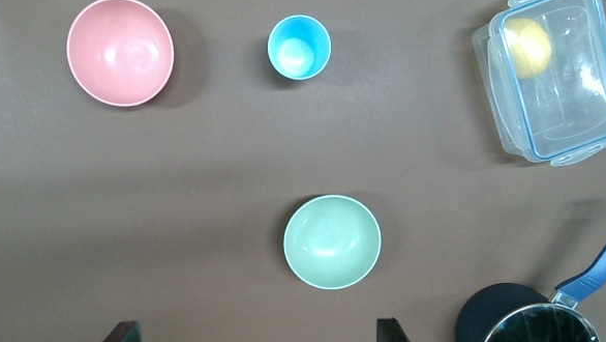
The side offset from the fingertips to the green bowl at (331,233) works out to 3.2 inches to the right.
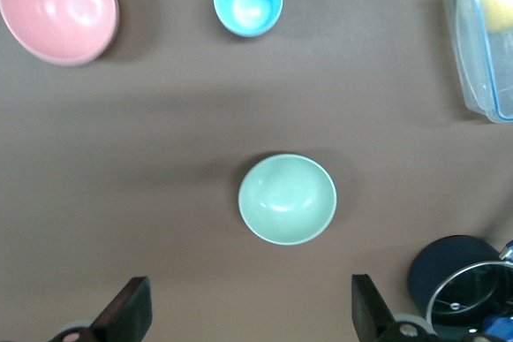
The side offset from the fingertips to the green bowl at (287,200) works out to 1.3 inches to the right.
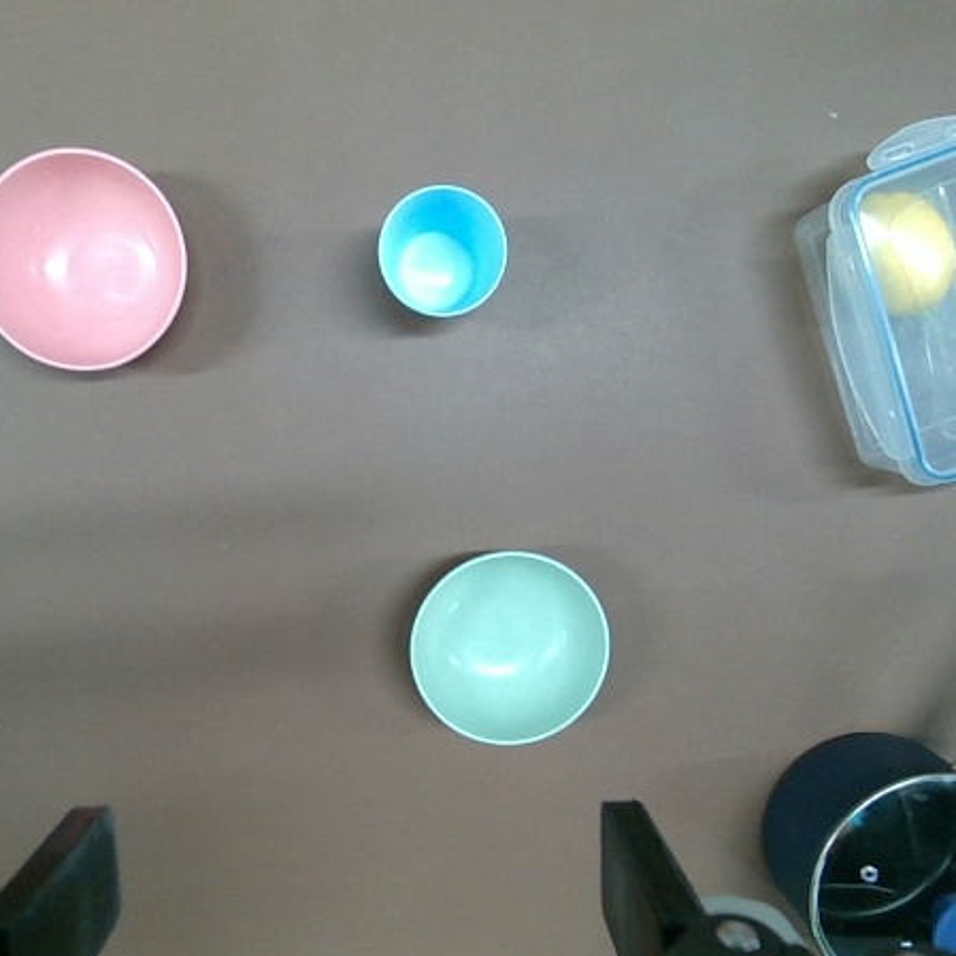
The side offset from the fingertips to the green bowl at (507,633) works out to 3.2 inches to the right.
